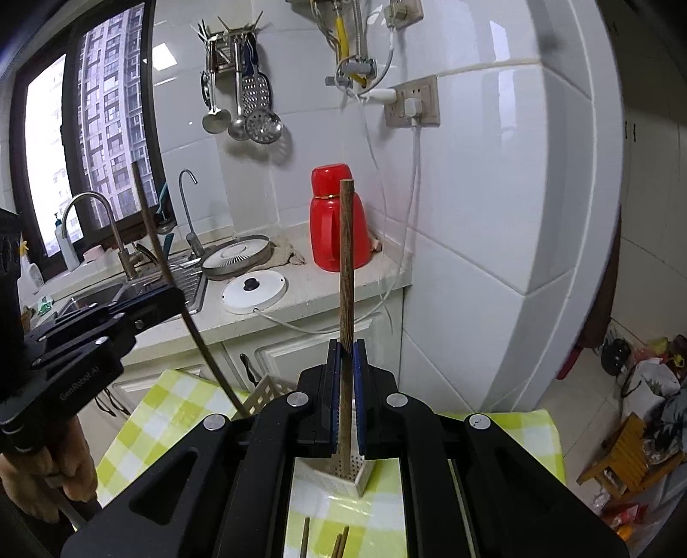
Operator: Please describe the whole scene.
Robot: This is a kitchen with white tiled walls, where a black gripper in the foreground lines up with an upright wooden stick over a checked cloth and a second gripper is held by hand at the left. Behind them, a pale counter holds a sink, a red jug and some round lids, with ladles and other utensils hanging on the wall. A window on the left looks out on a tall building, and various items are piled on the floor at the right.
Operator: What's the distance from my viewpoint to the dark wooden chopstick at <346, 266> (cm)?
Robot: 11.7
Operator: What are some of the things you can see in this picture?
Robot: There are black grippers, wooden sticks, a white basket, a checked cloth, a red jug, hanging utensils, a sink and a window.
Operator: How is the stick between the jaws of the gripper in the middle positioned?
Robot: Upright
